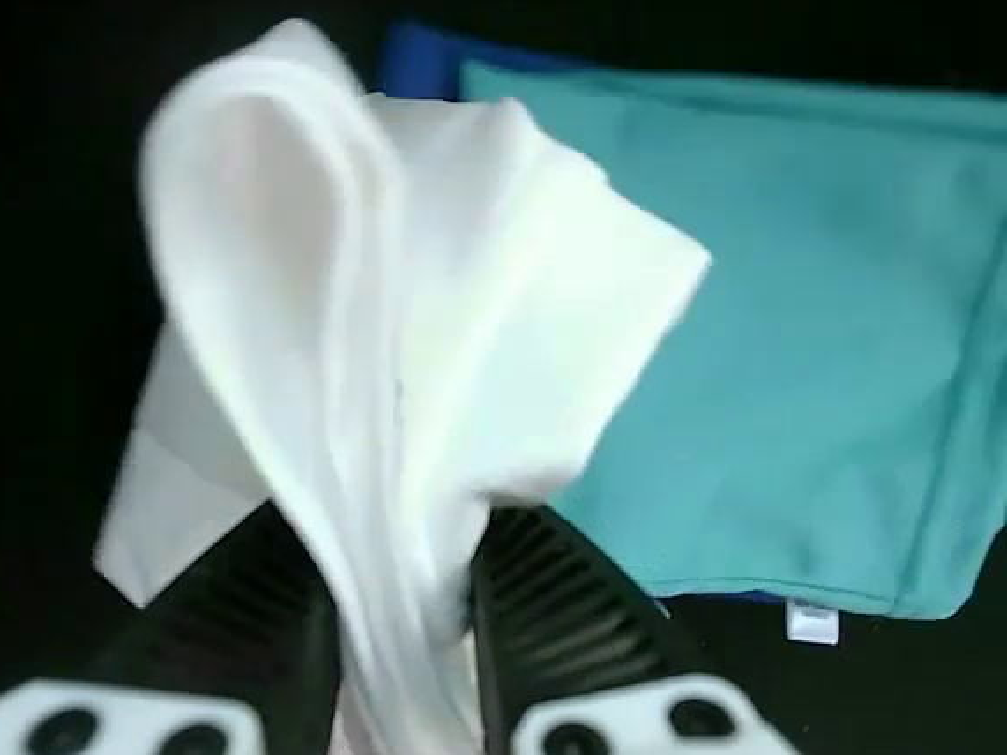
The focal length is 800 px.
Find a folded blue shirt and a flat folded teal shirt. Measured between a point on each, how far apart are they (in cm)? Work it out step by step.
Folded blue shirt: pixel (417, 57), depth ≈ 22.6 cm
Flat folded teal shirt: pixel (796, 318), depth ≈ 24.5 cm
Gap in the image plane ≈ 13.6 cm
Depth gap = 24.5 - 22.6 = 1.9 cm
Straight-line distance = √(gap in the image plane² + depth gap²) = √(13.6² + 1.9²) = 13.7 cm
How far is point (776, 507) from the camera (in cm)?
25.0
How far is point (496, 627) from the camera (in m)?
0.093
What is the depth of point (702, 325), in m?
0.242
